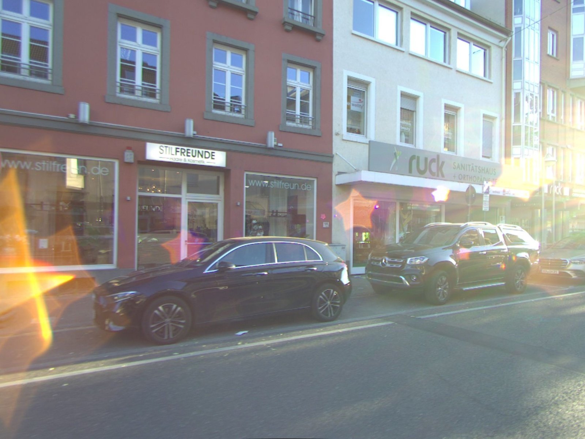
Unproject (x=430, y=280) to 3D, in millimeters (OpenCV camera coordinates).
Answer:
(2940, 1234, 7678)

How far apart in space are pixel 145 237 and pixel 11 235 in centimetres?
421

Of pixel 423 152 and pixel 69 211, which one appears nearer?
pixel 69 211

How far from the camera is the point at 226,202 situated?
1006cm

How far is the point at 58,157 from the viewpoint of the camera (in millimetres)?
8337

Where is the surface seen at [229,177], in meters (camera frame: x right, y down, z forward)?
(-1.75, -1.12, 9.94)

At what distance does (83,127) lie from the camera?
26.6 ft

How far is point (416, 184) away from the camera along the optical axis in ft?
40.9

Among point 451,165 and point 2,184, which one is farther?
point 451,165

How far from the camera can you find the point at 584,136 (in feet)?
67.2

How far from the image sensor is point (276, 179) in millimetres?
11564

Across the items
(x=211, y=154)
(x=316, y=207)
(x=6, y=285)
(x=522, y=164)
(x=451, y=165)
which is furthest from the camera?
(x=522, y=164)

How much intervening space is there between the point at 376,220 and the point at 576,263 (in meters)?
6.05

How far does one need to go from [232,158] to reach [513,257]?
814 cm

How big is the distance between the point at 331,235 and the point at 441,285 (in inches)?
170

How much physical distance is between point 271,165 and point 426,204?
7100mm

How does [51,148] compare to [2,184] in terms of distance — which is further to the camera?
[2,184]

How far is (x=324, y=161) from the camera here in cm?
1154

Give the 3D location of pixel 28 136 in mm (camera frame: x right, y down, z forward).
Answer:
(-5627, -1706, 7626)

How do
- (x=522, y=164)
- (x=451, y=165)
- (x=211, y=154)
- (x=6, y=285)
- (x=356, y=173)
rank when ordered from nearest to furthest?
(x=6, y=285) → (x=211, y=154) → (x=356, y=173) → (x=451, y=165) → (x=522, y=164)

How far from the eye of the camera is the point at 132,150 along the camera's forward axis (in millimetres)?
8636

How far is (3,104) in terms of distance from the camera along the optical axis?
747 cm

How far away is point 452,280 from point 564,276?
6816mm
